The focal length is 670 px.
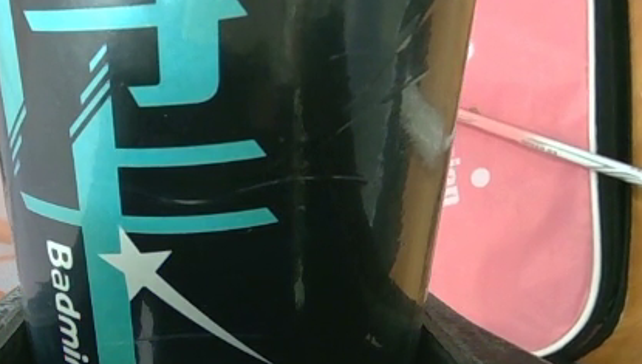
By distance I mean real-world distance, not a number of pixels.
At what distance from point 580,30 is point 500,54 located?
41 millimetres

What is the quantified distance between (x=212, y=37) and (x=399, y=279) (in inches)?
1.71

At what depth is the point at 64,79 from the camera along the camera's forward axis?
71 mm

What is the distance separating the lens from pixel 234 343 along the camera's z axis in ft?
0.272

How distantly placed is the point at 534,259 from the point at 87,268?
289mm

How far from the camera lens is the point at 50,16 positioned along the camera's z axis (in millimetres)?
69

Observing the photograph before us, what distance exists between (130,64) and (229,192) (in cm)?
1.8

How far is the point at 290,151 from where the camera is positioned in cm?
7.5

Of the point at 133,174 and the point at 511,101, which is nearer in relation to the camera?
the point at 133,174

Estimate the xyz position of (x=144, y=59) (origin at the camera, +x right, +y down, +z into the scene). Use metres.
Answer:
(-0.019, -0.013, 0.069)

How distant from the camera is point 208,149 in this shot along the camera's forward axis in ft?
0.240

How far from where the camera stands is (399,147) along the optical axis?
83mm

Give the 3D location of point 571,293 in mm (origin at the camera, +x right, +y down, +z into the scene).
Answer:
(112, 51, 320)

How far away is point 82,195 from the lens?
7.6 centimetres

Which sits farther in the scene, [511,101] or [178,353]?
[511,101]

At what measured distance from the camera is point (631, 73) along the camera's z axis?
1.120 feet

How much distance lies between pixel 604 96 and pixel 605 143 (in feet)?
0.079

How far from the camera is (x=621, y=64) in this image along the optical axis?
0.342 m

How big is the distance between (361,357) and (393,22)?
0.045 meters

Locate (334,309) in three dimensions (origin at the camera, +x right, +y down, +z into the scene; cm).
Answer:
(0.1, 1.6, 8.7)

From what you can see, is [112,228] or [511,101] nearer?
[112,228]
